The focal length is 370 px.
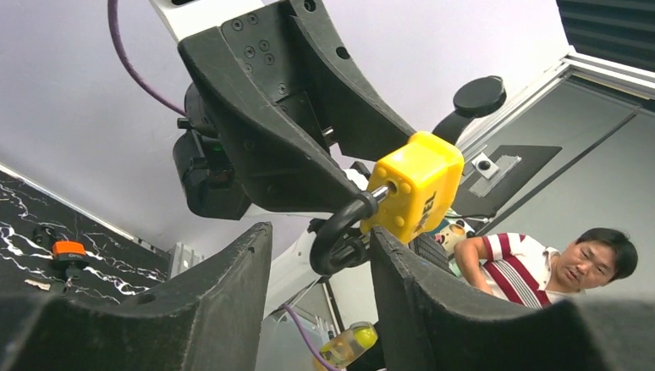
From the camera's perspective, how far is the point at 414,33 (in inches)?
27.05

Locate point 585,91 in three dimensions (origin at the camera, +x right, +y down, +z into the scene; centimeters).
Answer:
(231.5, -83.9, 326.7)

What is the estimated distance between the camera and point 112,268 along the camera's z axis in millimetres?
636

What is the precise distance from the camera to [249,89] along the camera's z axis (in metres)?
0.178

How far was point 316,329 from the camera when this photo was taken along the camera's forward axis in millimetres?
1072

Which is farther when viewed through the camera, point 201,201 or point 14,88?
point 14,88

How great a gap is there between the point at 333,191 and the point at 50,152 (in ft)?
2.275

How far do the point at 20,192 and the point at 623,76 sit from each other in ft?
3.605

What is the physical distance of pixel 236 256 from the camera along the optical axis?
102mm

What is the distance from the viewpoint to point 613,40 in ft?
9.930

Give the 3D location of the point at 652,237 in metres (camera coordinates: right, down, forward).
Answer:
(2.132, 0.342, 2.388)

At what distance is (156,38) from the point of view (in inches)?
23.42

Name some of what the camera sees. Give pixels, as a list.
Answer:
- shackle [343,229]

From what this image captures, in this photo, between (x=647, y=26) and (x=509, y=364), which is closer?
(x=509, y=364)

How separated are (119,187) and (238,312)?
73.7 centimetres

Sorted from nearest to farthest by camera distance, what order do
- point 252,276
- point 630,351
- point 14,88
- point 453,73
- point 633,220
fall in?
point 630,351 < point 252,276 < point 14,88 < point 453,73 < point 633,220

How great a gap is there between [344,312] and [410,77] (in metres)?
2.805

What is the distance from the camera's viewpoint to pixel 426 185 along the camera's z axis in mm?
150
